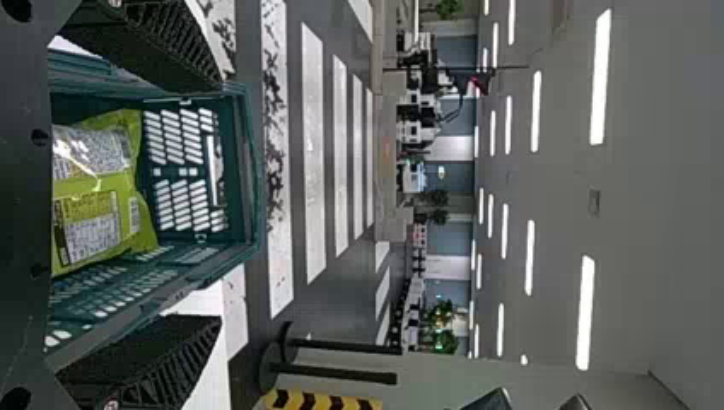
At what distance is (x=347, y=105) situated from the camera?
458.5 centimetres

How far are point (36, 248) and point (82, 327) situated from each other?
0.20 m

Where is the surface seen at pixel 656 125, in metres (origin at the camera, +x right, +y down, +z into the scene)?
(2.175, -0.575, 2.710)

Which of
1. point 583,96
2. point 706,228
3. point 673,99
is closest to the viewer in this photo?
point 706,228

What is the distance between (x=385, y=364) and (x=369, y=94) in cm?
431.0

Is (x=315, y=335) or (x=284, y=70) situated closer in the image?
(x=284, y=70)

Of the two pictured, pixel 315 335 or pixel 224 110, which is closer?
pixel 224 110

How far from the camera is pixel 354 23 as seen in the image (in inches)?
190.49

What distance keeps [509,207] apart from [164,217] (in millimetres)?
8275

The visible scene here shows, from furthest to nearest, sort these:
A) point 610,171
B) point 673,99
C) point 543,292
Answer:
point 543,292
point 610,171
point 673,99

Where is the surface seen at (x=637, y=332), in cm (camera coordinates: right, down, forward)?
(215.9, 101.2, 287.2)

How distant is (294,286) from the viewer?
3023 millimetres

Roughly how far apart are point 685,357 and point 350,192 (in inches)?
139.66

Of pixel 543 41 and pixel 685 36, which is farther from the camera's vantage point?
pixel 543 41

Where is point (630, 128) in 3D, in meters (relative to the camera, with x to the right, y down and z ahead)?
(2.246, -0.622, 3.066)

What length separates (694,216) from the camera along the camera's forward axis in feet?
7.54

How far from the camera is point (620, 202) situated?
126.25 inches

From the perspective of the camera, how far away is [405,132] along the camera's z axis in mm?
9099

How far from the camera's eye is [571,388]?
2541 millimetres

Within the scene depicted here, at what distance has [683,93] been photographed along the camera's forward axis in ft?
7.95

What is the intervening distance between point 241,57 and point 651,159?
9.813 ft

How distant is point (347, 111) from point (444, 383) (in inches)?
126.21

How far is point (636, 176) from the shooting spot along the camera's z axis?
2971 millimetres
